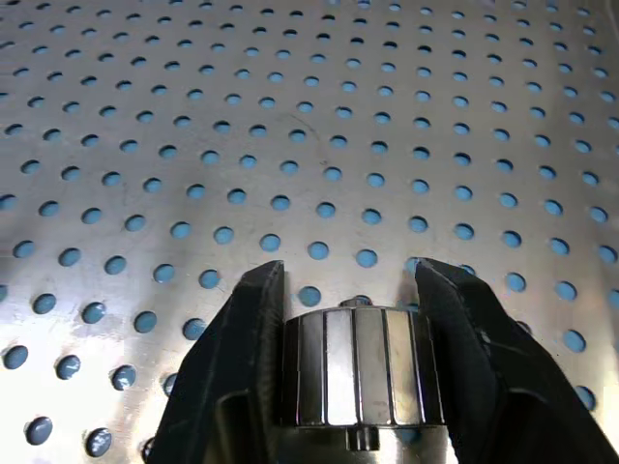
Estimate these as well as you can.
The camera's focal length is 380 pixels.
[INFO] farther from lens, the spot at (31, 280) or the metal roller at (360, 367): the spot at (31, 280)
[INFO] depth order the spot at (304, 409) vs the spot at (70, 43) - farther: the spot at (70, 43)
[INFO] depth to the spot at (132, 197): 132 mm
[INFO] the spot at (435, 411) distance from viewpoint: 78 mm
